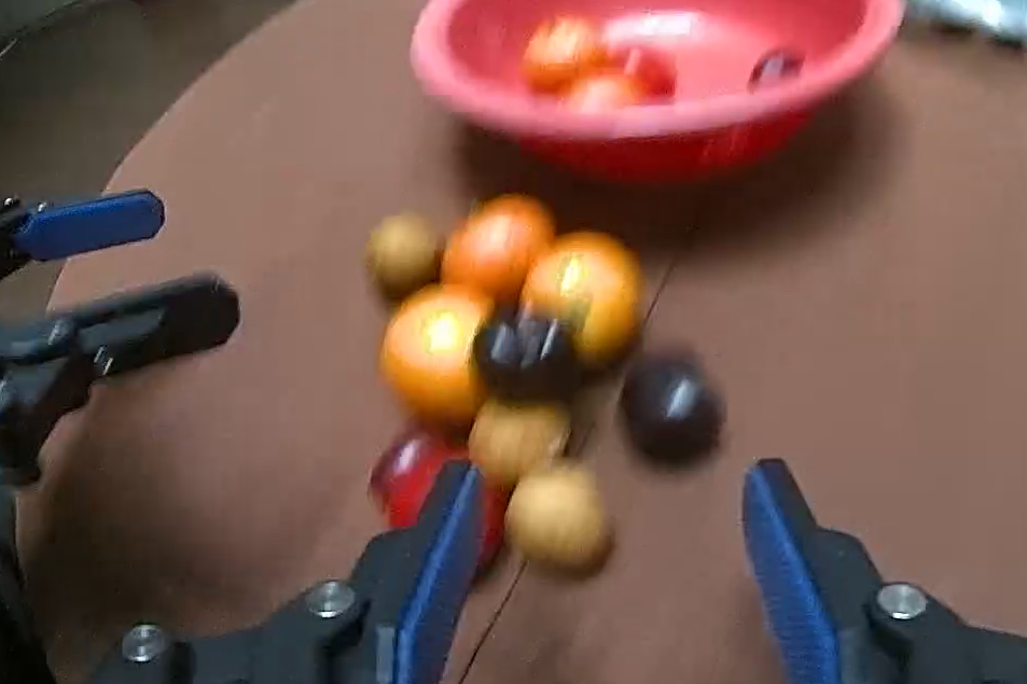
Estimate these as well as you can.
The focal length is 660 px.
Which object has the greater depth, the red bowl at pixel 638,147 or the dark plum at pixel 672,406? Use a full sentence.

Ranking the red bowl at pixel 638,147 and the dark plum at pixel 672,406 by depth, the farther comes out as the red bowl.

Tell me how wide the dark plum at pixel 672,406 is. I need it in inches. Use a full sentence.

Edge to edge, the dark plum at pixel 672,406 spans 1.1 inches.

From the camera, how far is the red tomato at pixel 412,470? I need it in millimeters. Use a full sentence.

The camera is separated from the red tomato at pixel 412,470 by 173 millimeters.

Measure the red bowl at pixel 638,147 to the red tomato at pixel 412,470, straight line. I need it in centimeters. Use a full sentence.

The 3D distance between the red bowl at pixel 638,147 and the red tomato at pixel 412,470 comes to 11.9 centimeters.

